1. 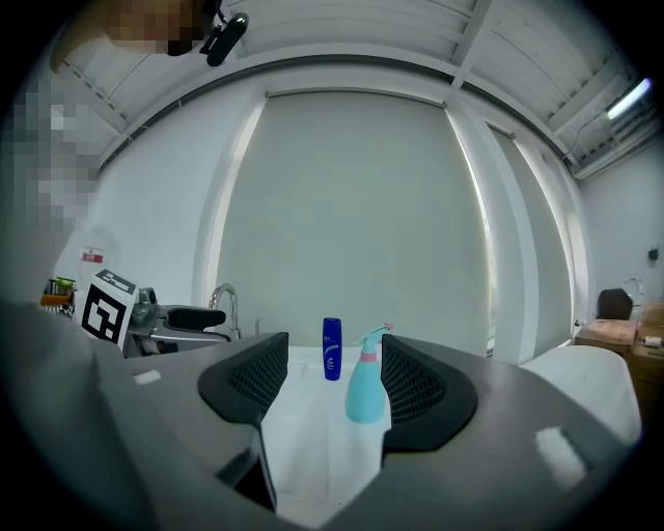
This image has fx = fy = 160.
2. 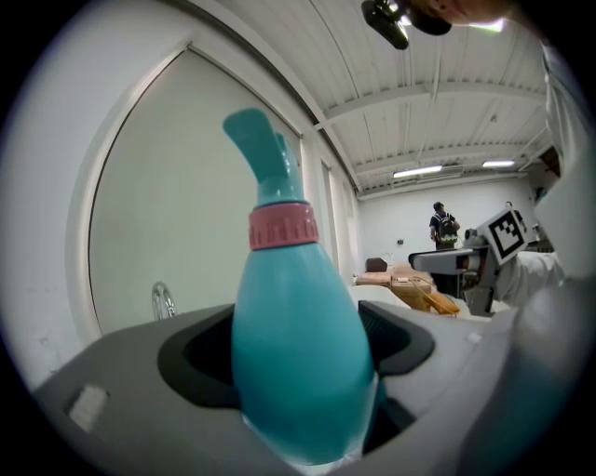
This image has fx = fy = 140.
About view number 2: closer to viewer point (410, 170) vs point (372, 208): Point (410, 170)
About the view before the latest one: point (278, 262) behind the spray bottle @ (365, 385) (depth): 44 cm
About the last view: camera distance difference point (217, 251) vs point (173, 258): 18 cm
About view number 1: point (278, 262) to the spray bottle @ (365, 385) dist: 58 cm
